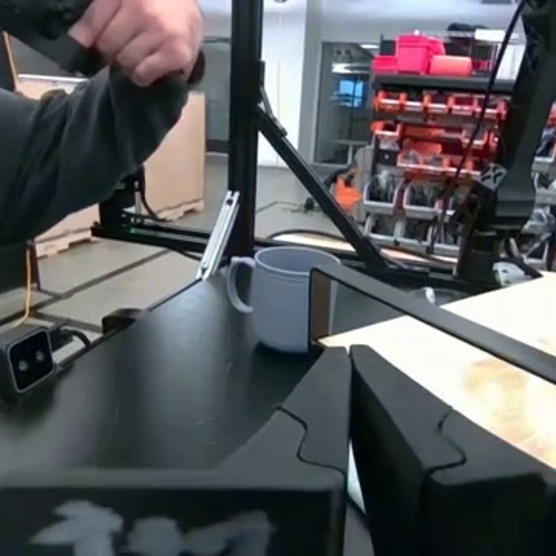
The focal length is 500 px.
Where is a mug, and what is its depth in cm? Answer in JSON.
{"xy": [280, 286], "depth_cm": 47.0}
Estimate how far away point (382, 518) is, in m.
0.077
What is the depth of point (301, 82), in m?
4.801
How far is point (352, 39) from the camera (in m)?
4.481
